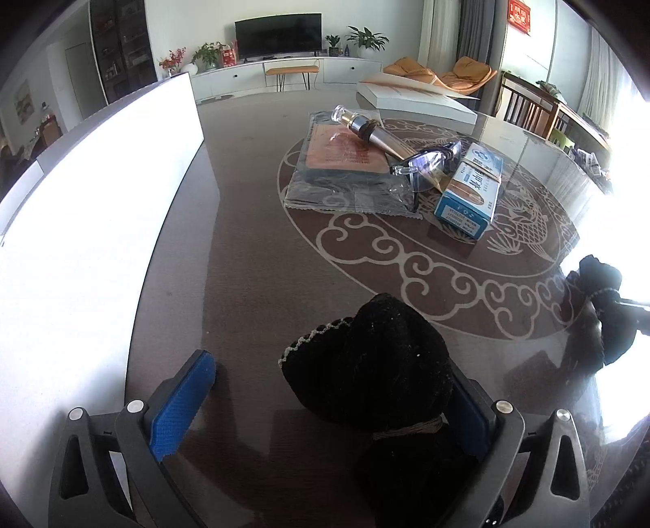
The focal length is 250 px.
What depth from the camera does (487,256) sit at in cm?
15.2

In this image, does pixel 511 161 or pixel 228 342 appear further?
pixel 511 161

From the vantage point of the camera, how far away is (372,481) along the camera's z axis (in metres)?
0.078

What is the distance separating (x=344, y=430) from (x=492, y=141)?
1.551 feet

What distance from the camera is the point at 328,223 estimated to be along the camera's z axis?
167mm

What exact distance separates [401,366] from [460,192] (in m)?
0.151

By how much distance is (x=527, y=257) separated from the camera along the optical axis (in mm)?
153

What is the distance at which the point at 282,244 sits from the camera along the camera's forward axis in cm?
15.7

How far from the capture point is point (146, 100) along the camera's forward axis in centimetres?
11.8

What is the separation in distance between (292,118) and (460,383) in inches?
13.83

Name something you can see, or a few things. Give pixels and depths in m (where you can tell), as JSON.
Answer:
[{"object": "large white box", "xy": [89, 227]}, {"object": "bagged flat package", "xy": [345, 171], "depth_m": 0.187}, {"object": "dark round table", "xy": [252, 243], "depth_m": 0.158}, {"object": "metallic bottle", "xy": [377, 134], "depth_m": 0.201}]

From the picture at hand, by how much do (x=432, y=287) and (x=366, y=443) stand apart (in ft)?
0.308

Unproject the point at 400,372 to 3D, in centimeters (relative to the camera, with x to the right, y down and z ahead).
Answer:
(2.5, 2.8, 7.1)

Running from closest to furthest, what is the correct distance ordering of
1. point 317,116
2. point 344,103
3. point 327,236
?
point 327,236, point 317,116, point 344,103

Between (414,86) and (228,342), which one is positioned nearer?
(228,342)

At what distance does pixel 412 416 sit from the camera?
69mm

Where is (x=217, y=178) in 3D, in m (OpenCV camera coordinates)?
(-0.094, -0.098, 0.206)

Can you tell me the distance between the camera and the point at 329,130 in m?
0.228
